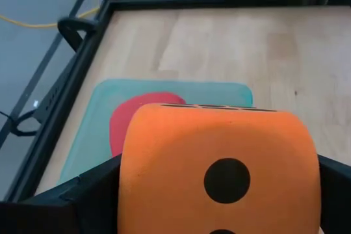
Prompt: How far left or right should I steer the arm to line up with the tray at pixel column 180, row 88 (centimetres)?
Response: 3.3 centimetres to the left

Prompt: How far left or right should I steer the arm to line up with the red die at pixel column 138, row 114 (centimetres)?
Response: 3.3 centimetres to the left

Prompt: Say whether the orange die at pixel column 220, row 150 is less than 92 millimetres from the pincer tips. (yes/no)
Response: yes

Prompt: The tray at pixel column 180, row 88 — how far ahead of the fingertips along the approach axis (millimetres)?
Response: 210 millimetres

